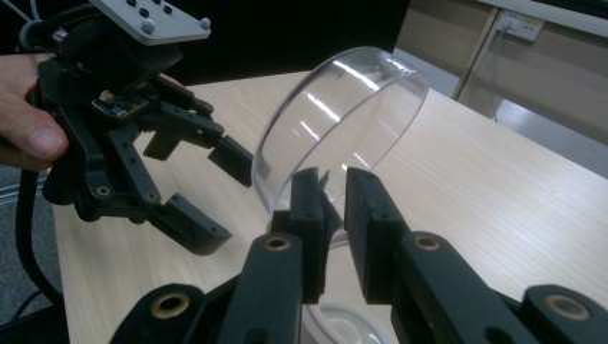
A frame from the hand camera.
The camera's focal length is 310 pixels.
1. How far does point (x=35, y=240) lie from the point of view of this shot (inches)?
Roughly 35.2 inches.
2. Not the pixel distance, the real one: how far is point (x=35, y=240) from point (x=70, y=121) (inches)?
Close to 40.2 inches.
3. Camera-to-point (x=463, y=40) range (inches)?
It's roughly 63.5 inches from the lens.
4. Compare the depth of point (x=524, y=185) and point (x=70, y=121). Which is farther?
I think point (x=524, y=185).
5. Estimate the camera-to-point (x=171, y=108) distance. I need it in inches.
Roughly 8.3 inches.
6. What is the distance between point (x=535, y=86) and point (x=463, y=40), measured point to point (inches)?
I'd say 16.5 inches.
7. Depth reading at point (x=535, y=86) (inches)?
It's 56.1 inches away.
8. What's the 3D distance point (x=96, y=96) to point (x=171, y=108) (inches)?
Estimated: 2.0 inches.
